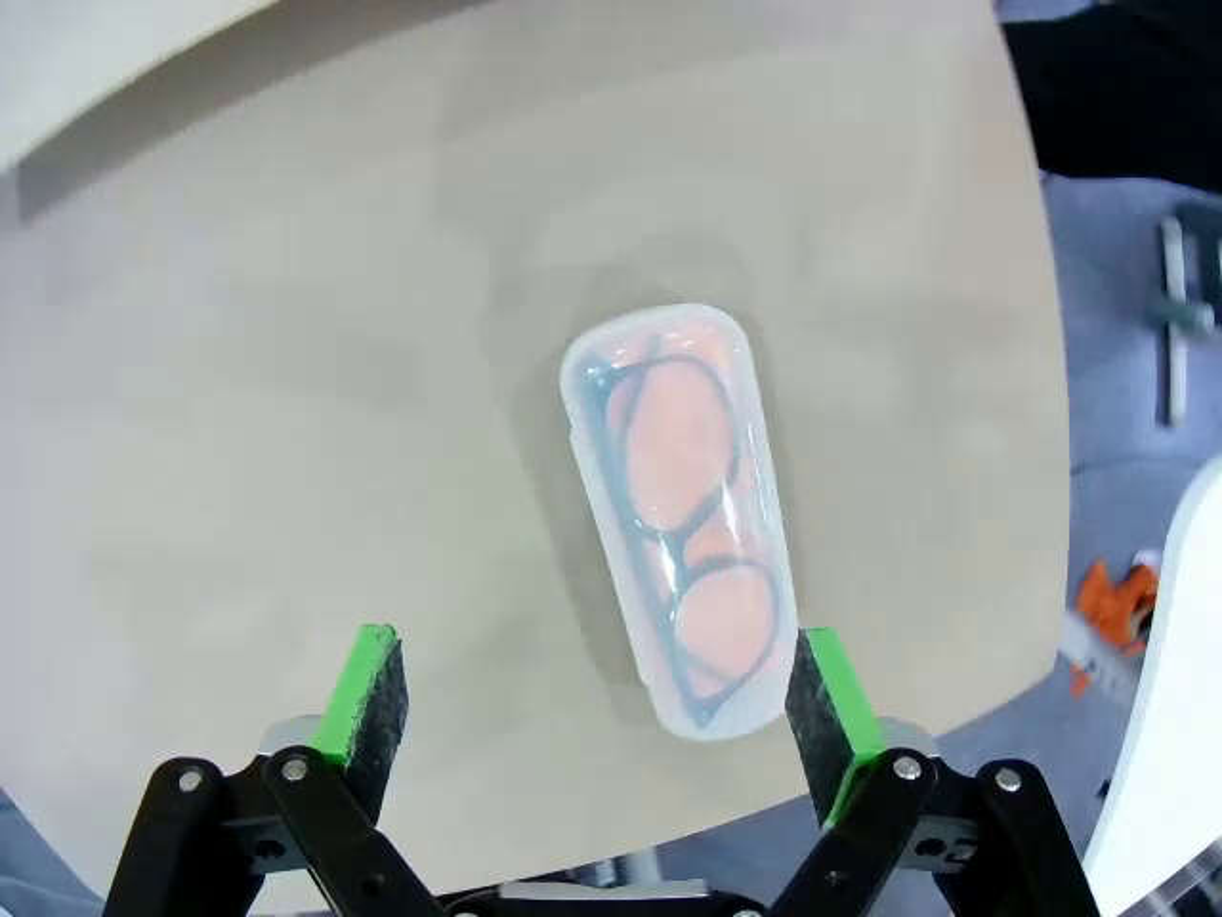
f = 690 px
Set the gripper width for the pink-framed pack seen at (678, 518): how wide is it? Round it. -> About 7 cm across.
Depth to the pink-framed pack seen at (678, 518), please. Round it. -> Estimated at 25 cm.
